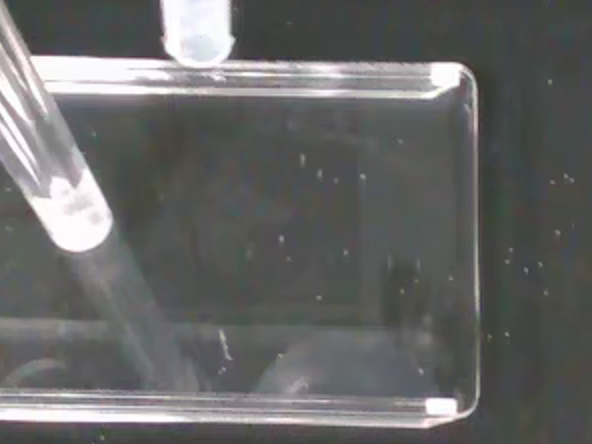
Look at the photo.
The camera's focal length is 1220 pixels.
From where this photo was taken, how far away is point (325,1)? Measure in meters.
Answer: 0.341
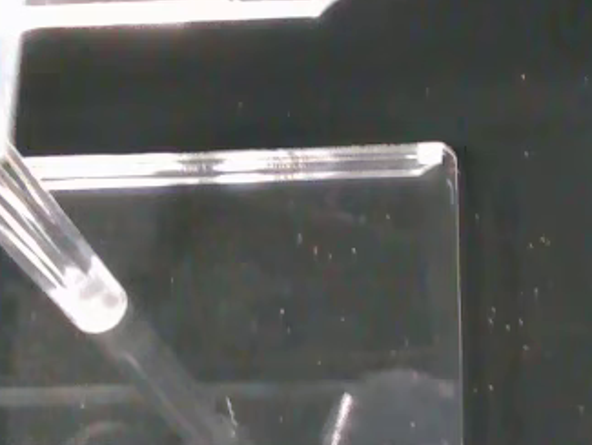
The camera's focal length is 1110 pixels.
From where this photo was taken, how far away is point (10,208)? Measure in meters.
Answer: 0.256
